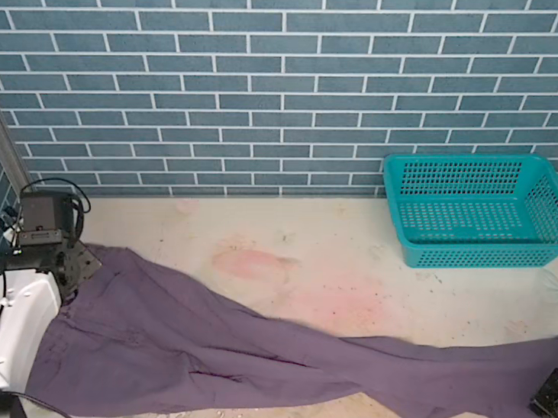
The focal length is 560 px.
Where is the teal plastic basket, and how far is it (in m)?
(464, 210), 1.217 m
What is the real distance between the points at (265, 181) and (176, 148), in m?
0.206
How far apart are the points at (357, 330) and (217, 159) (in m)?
0.469
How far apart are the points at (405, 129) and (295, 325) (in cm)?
45.4
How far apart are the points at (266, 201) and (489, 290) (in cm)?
49.8
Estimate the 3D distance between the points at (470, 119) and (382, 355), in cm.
51.4
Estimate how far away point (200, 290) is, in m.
1.047
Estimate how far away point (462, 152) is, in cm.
118.7
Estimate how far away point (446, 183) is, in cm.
121.5
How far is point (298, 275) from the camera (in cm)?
111.8
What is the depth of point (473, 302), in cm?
109.9
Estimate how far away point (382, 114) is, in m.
1.102
